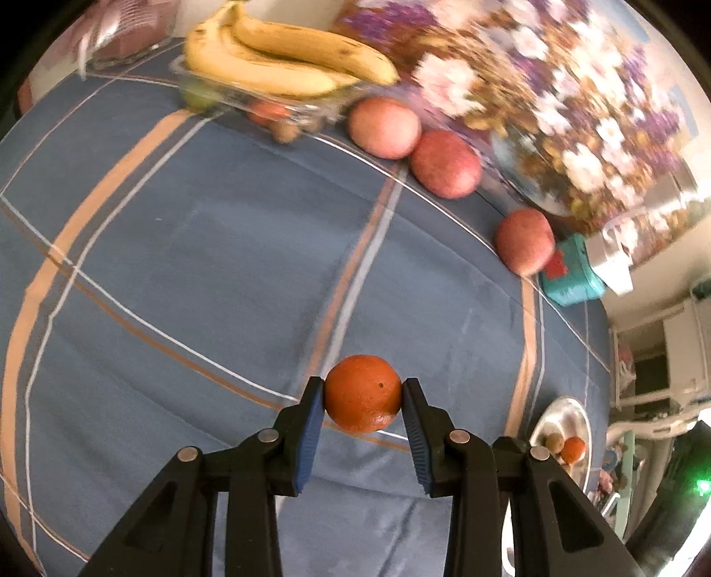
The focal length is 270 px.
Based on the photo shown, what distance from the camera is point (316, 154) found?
214 millimetres

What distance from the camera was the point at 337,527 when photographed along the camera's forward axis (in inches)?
5.51

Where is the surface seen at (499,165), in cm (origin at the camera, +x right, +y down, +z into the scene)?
(17.1, -17.9, 26.9)

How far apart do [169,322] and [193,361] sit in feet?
0.092

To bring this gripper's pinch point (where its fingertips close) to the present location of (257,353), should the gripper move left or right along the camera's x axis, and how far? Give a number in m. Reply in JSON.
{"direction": "left", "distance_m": 0.061}

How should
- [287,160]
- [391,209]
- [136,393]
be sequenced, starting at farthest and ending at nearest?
[391,209] → [287,160] → [136,393]

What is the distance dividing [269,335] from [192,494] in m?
0.118

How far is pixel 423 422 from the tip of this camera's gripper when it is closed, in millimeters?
52

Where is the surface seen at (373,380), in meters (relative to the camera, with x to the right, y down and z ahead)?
(0.006, 0.027, 0.105)

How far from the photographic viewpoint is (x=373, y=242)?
210 mm

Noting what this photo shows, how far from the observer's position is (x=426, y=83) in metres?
0.211

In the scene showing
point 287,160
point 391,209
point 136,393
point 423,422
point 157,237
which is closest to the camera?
point 423,422

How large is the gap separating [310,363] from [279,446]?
0.310ft

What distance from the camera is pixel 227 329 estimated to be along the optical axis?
15.1 centimetres

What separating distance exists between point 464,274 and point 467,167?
0.108 metres

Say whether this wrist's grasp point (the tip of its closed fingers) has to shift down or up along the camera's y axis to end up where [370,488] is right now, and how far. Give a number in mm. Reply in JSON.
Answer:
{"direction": "down", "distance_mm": 86}

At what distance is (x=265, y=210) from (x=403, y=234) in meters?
0.115

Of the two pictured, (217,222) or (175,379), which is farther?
(217,222)

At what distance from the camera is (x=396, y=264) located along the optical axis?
0.214m

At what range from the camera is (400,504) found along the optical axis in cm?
16.2

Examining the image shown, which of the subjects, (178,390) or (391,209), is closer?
(178,390)

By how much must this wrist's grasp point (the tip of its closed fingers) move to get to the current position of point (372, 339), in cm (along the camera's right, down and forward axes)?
(0.9, -1.5, 5.8)

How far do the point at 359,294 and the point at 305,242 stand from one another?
54 mm

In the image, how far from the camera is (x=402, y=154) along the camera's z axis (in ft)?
0.784

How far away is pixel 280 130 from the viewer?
0.188 meters

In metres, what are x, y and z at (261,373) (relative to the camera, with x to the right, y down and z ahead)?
(-0.058, 0.037, 0.153)

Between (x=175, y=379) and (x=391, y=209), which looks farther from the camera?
(x=391, y=209)
